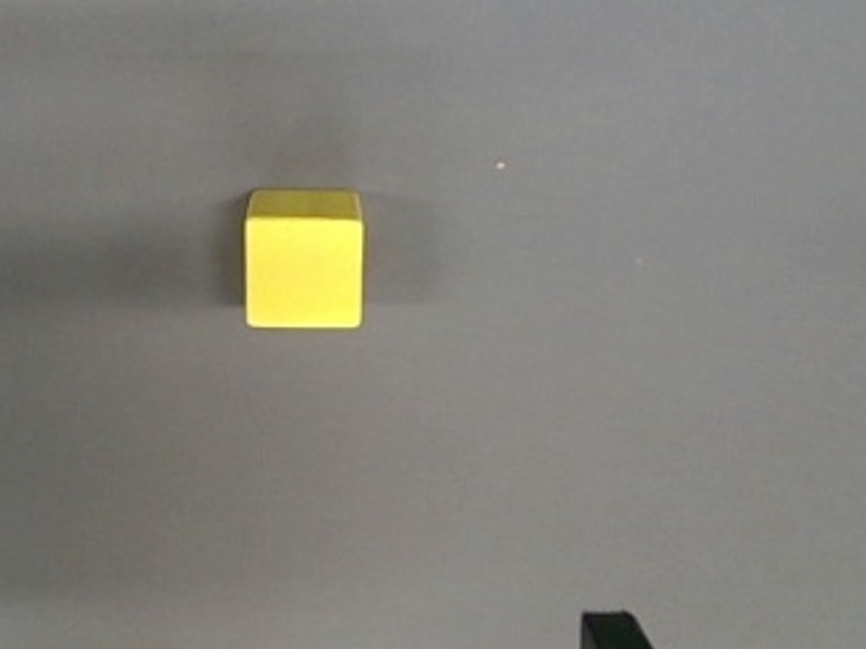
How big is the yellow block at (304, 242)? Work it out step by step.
Real size ≈ 6.0 cm
Edge pixels: (304, 191), (304, 325)
Size in pixels = 325 - 191 = 134 px
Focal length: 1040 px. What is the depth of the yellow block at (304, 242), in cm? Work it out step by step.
Distance from the camera = focal length · real size / size in pixels = 1040 · 6.0 / 134 = 46.6 cm
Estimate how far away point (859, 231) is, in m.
0.49
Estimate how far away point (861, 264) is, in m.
0.49
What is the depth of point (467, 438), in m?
0.52
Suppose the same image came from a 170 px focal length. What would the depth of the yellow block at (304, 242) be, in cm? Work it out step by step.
Distance from the camera = focal length · real size / size in pixels = 170 · 6.0 / 134 = 7.6 cm
